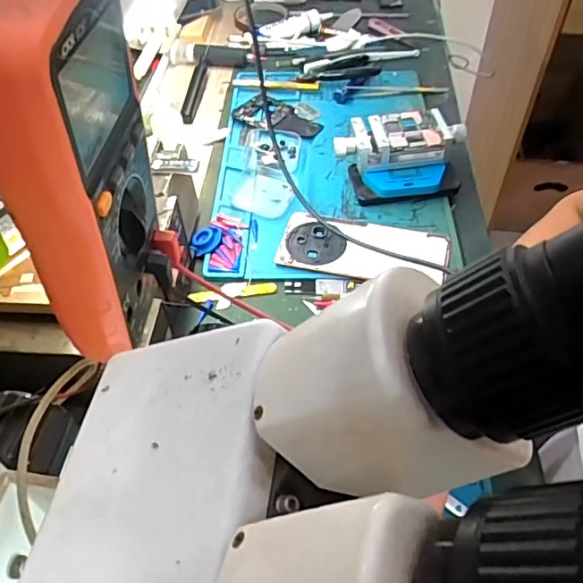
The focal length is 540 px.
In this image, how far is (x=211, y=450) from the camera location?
0.144m

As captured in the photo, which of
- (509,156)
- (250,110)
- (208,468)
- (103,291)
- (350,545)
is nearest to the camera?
(350,545)

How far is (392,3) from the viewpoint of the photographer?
0.879 meters

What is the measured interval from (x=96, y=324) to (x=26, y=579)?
0.137 meters

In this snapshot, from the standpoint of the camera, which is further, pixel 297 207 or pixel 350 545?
pixel 297 207

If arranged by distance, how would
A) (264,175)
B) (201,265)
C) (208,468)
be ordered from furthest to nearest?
(264,175) > (201,265) > (208,468)

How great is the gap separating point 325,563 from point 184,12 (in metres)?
0.893

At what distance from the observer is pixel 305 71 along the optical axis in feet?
2.419

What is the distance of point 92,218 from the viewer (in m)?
0.224

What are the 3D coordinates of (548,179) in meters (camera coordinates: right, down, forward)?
(0.655, -0.286, 1.384)

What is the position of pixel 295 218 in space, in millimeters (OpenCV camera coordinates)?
(4, -75, 559)

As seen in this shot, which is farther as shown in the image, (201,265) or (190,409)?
(201,265)

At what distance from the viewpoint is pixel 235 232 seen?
0.546 meters

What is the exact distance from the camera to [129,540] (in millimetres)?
138

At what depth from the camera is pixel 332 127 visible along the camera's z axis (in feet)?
2.178

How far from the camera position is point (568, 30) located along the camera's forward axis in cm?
105.1

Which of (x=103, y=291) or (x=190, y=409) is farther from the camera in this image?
(x=103, y=291)

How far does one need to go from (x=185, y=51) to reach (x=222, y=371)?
737mm

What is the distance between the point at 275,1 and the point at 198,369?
2.900ft

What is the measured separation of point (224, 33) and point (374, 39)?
234 millimetres

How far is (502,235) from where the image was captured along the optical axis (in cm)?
155.1

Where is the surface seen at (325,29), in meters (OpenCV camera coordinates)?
(0.050, -0.390, 0.811)

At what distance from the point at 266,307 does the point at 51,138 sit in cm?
32.3
